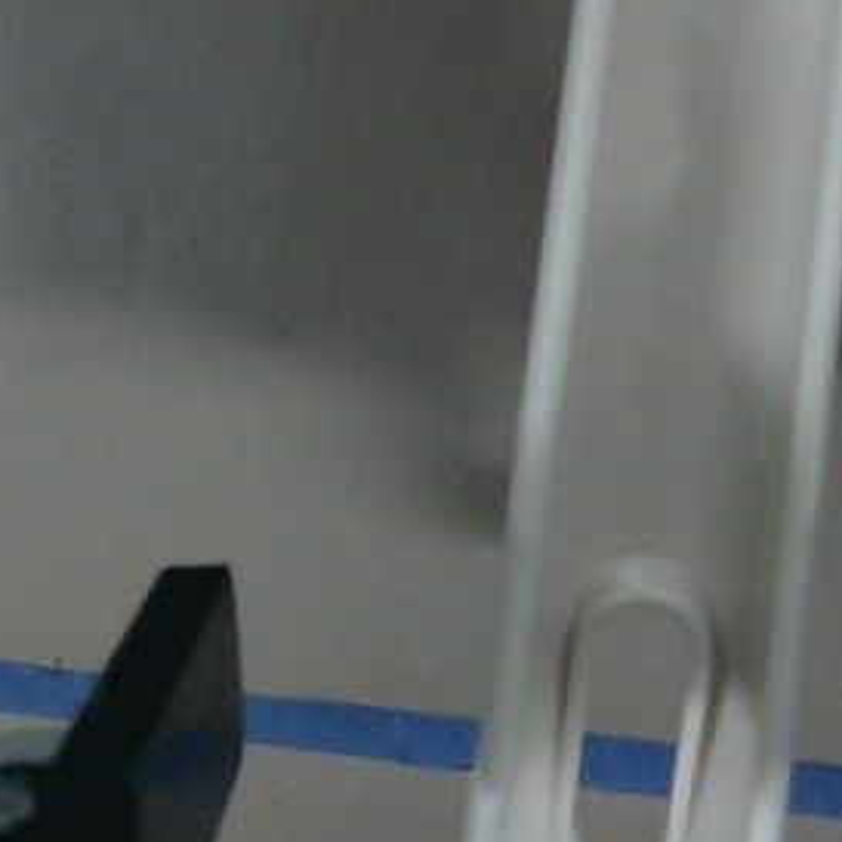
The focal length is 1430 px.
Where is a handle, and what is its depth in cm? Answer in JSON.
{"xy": [686, 319], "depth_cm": 18.3}
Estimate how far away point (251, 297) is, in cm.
22.4
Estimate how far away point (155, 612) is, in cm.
12.7
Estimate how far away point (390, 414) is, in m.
0.225
